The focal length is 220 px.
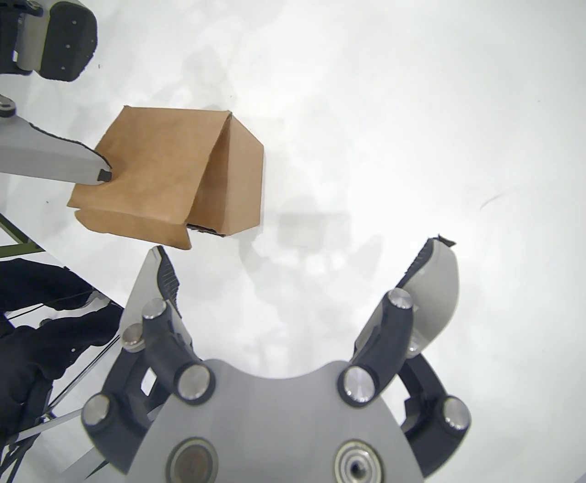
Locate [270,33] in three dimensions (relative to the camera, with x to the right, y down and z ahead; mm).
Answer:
(-8, -190, 196)

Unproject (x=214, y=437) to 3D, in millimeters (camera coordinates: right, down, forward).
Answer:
(-15, 48, 49)

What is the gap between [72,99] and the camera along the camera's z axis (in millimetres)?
248

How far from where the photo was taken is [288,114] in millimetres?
204

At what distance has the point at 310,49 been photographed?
0.19m

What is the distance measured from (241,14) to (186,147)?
18.1 centimetres

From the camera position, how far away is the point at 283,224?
222 mm

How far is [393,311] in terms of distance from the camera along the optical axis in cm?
7.1

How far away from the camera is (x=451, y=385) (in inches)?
8.37

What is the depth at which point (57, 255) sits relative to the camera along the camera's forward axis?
289 mm

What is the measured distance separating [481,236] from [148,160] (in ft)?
0.90

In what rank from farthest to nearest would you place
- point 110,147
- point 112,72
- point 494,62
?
1. point 112,72
2. point 494,62
3. point 110,147

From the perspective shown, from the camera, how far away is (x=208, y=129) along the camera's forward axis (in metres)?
0.13

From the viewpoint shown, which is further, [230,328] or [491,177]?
[230,328]

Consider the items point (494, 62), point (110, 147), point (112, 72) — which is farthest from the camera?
point (112, 72)

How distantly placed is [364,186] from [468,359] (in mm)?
208

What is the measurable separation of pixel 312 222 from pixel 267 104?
12.3 cm

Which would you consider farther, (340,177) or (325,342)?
(325,342)

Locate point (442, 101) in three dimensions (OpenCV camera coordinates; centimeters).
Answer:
(14.4, -11.7, 17.8)

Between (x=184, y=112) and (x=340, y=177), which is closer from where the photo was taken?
(x=184, y=112)

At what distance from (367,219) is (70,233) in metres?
0.36

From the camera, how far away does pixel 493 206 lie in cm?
18.2

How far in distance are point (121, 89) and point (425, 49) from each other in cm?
30.9
